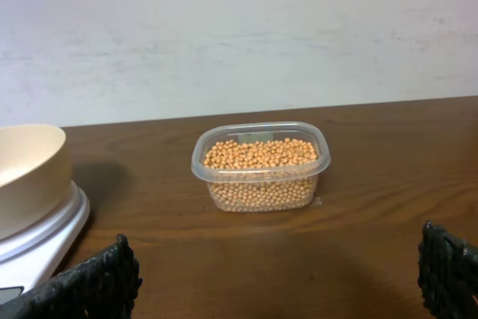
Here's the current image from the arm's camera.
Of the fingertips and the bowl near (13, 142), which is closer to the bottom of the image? The fingertips are closer to the bottom edge than the bowl near (13, 142).
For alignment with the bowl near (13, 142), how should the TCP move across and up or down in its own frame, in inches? You'd move 12.5 inches left and 2.2 inches down.
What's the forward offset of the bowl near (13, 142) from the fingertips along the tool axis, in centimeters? Approximately 25.3 centimeters.
